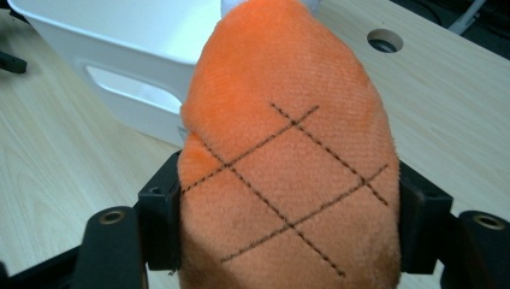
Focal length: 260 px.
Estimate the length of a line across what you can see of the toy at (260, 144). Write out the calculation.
True span ~ 5.9 cm
Opposite edges: (185, 144), (393, 144)
Span in the image = 393 - 185 = 208 px
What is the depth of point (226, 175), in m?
0.069
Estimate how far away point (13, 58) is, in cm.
31.8
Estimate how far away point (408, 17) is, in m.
0.389
